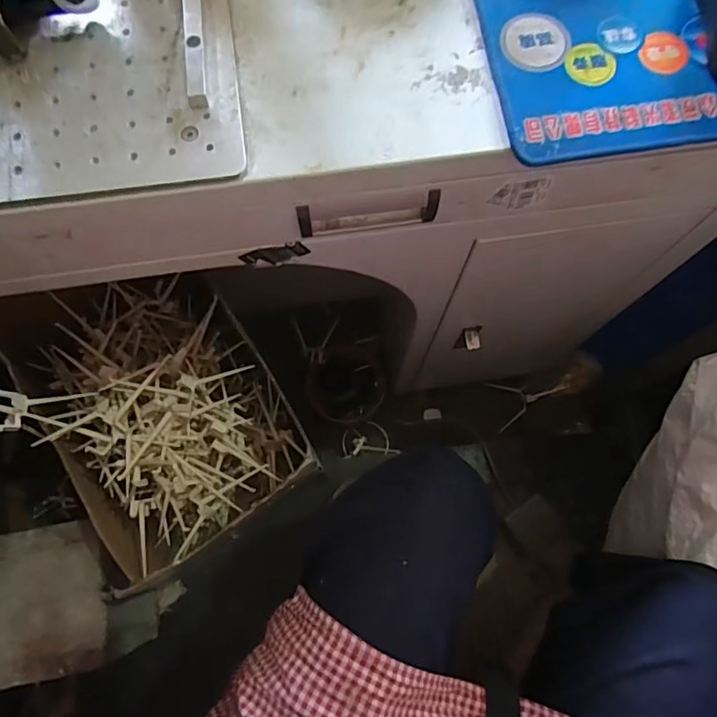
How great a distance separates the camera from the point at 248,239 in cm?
42.4

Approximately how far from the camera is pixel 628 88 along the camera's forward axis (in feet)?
1.249

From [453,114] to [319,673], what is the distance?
1.463 ft

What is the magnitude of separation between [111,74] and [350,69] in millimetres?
165

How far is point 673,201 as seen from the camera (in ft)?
1.543

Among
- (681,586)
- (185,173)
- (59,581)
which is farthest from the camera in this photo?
(59,581)

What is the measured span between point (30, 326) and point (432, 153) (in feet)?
1.956

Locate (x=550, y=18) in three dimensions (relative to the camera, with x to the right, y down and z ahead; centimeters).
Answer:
(13.8, -24.1, 39.5)

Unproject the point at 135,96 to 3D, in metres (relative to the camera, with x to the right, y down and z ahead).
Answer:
(-0.152, -0.176, 0.368)

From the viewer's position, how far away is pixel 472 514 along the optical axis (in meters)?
0.464

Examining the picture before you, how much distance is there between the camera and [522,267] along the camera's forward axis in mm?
549

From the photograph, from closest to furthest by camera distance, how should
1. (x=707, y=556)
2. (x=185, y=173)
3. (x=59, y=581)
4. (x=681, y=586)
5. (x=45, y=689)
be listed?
(x=185, y=173)
(x=681, y=586)
(x=707, y=556)
(x=59, y=581)
(x=45, y=689)

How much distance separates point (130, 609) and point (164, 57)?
66.7 cm

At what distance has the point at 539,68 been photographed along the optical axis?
38.6 cm

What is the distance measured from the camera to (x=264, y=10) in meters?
0.400

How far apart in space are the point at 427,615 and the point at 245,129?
0.405 m

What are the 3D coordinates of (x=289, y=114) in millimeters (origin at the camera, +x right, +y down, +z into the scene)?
(-48, -167, 374)

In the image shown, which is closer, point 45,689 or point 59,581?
point 59,581

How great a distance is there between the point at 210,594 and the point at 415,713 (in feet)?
1.638

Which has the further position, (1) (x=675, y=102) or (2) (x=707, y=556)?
(2) (x=707, y=556)

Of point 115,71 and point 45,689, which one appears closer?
point 115,71

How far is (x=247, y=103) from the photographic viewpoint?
37.3 cm

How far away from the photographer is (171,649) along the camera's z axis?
0.801 meters
